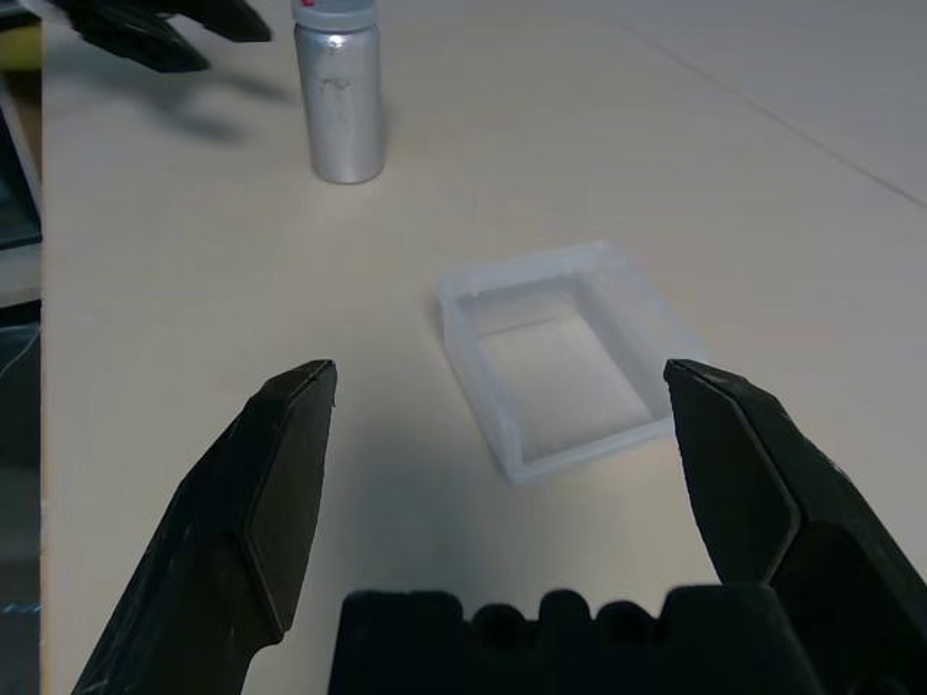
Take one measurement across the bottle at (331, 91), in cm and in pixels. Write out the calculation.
Physical size ≈ 5.1 cm
Edge pixels: (303, 94), (381, 87)
Size in pixels = √((381 - 303)² + (94 - 87)²) = 78 px
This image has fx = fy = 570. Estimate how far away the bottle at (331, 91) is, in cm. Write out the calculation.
Depth = focal length × physical size / size in pixels = 570 × 5.1 / 78 = 37.3 cm
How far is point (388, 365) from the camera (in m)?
0.289
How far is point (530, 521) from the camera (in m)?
0.236
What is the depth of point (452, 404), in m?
0.275
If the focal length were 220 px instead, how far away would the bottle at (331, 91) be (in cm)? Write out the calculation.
Depth = focal length × physical size / size in pixels = 220 × 5.1 / 78 = 14.4 cm
